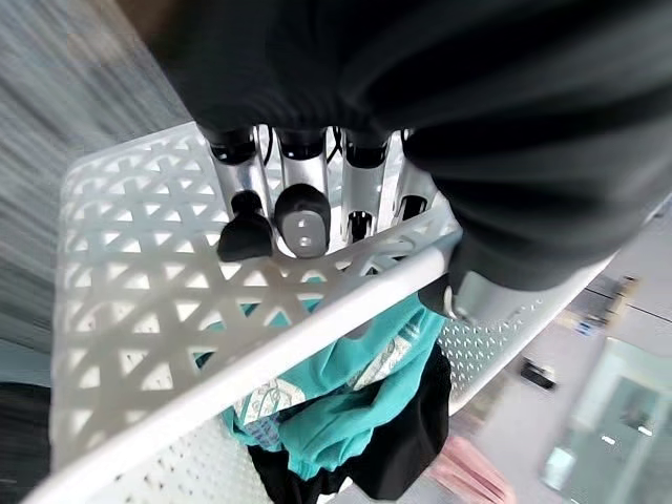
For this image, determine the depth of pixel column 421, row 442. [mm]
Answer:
Approximately 292 mm.
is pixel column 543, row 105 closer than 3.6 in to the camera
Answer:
Yep.
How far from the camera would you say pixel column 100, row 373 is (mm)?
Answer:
Pixel column 100, row 373 sits about 87 mm away.
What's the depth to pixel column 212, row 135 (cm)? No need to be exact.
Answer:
Roughly 9 cm.
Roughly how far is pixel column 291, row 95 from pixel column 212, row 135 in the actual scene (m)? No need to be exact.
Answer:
It comes to 0.03 m.
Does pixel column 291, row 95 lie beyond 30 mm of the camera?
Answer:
Yep.
